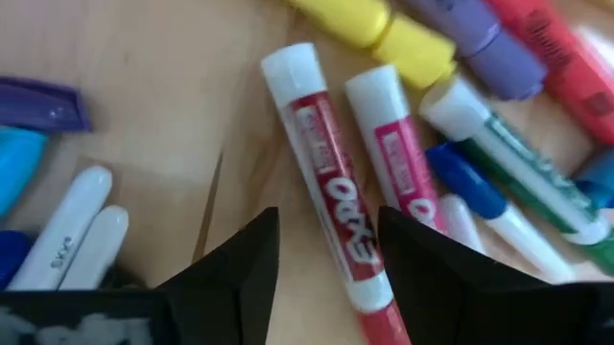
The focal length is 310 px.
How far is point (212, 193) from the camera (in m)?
0.109
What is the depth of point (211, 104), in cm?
10.8
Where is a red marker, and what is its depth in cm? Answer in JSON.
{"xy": [326, 177], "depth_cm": 10.2}
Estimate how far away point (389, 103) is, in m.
0.103
